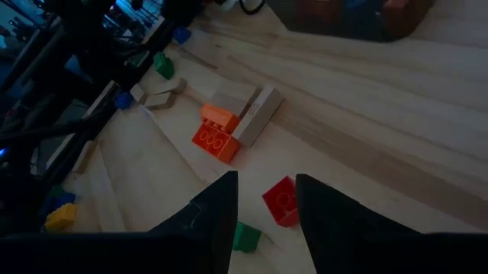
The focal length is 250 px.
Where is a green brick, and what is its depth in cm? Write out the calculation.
Position in the image: (248, 234)
Edges: (242, 251), (249, 226)
Span in pixels = √((249 - 242)² + (251 - 226)²) = 26 px
Actual span ≈ 2.3 cm
Distance from the camera = focal length × actual span / span in pixels = 250 × 2.3 / 26 = 22.1 cm
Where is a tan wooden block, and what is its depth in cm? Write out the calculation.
Position in the image: (264, 106)
Edges: (240, 141), (276, 90)
Span in pixels = √((276 - 240)² + (141 - 90)²) = 62 px
Actual span ≈ 7.3 cm
Distance from the camera = focal length × actual span / span in pixels = 250 × 7.3 / 62 = 29.4 cm
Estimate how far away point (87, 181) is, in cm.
52.1
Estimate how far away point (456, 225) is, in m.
0.165
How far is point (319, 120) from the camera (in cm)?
26.4
